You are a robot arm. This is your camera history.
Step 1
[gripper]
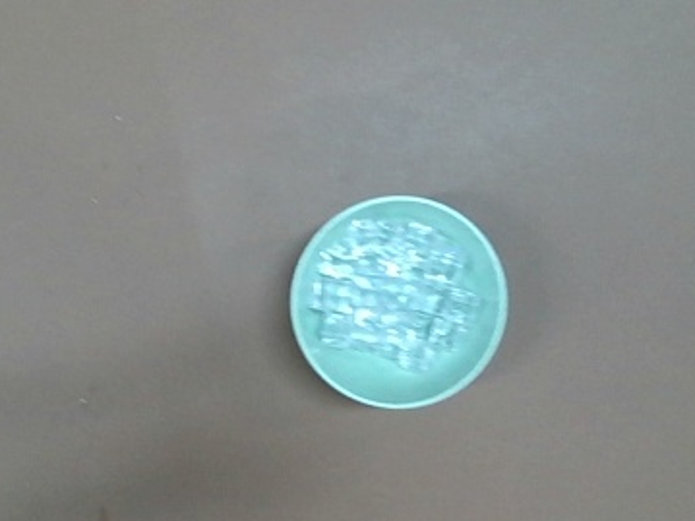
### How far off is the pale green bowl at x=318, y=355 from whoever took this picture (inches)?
19.3

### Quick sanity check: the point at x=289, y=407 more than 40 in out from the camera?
nope

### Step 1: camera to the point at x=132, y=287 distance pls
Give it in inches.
20.4

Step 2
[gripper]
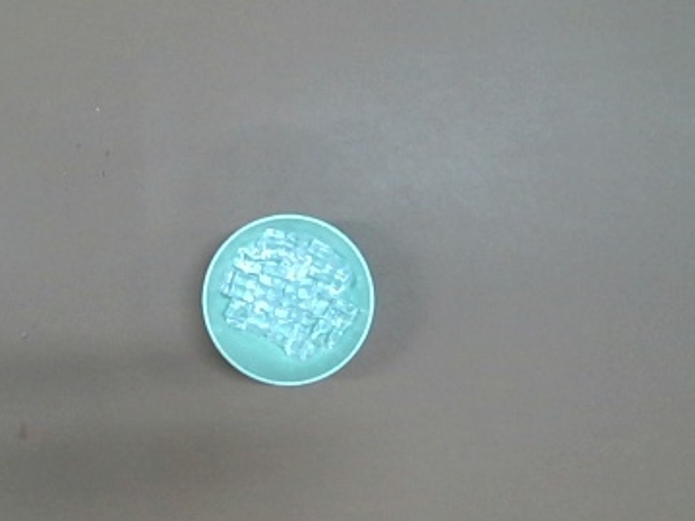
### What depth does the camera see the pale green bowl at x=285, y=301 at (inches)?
24.1

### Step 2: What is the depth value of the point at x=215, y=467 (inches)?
25.2

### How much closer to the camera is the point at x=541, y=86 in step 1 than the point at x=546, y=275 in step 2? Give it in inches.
4.9

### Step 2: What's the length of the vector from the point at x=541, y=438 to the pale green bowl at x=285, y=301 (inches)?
10.0

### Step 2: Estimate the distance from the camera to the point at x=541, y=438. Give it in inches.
25.9

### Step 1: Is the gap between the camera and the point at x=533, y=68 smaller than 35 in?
yep

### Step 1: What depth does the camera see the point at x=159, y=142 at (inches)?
20.3

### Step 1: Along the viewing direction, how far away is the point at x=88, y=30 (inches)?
20.0

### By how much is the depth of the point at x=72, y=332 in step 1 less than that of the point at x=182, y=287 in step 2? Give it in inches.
4.5

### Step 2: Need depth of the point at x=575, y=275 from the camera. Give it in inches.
25.7

